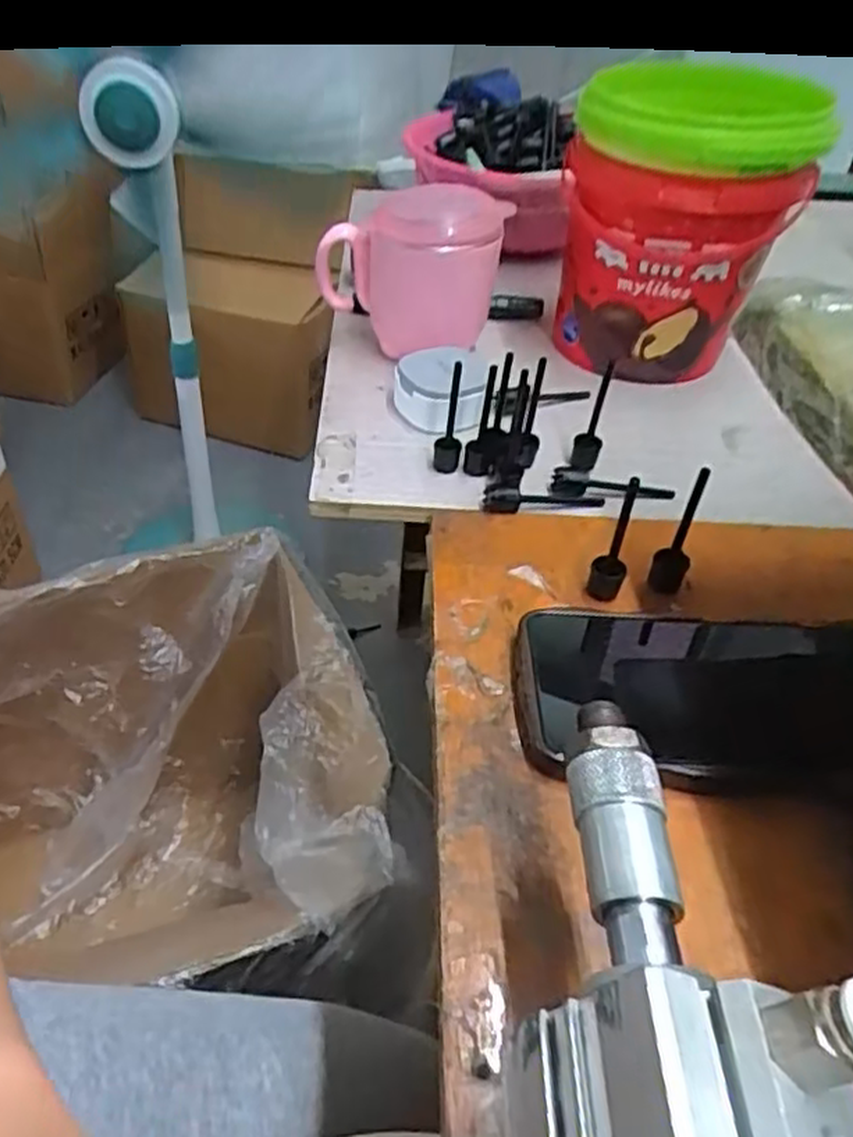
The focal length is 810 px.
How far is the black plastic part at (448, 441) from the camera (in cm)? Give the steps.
Endpoints: (462, 363), (443, 474)
True span ≈ 5.9 cm
Apparent span = √((462 - 443)² + (474 - 363)²) = 113 px
Distance = focal length × true span / apparent span = 810 × 5.9 / 113 = 42.3 cm
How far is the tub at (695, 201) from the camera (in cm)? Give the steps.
Endpoints: (679, 58), (679, 384)
True span ≈ 19.5 cm
Apparent span = 384 - 58 = 326 px
Distance = focal length × true span / apparent span = 810 × 19.5 / 326 = 48.5 cm
